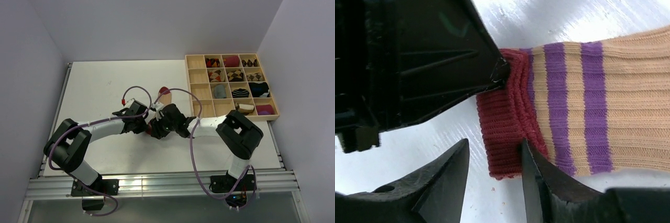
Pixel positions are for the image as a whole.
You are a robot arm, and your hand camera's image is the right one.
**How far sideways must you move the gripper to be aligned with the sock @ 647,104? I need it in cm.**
8.6 cm to the right.

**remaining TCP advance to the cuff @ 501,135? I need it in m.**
0.008 m.

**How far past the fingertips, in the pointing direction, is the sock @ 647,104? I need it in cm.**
1.1 cm.

